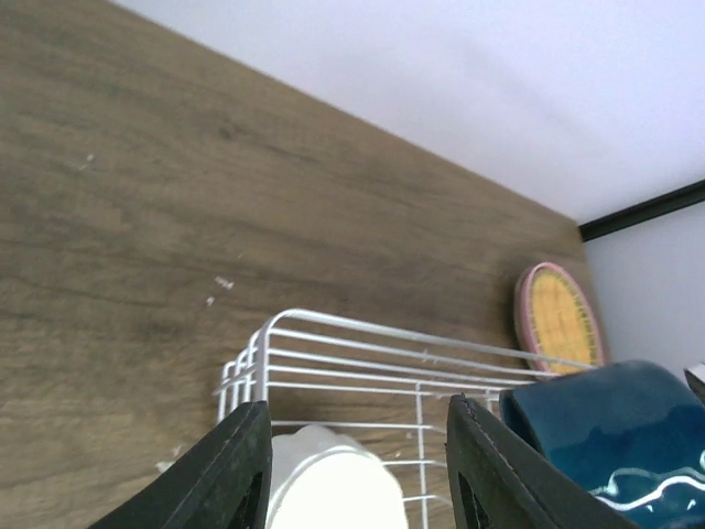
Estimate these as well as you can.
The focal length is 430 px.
How much distance separates the camera from point <585, 32>, in metres? Number only.

0.434

How much distance separates the camera from point <574, 104>, in metres? Number only.

0.536

How much distance separates the camera from point <534, 285>, in metres? Number only.

0.608

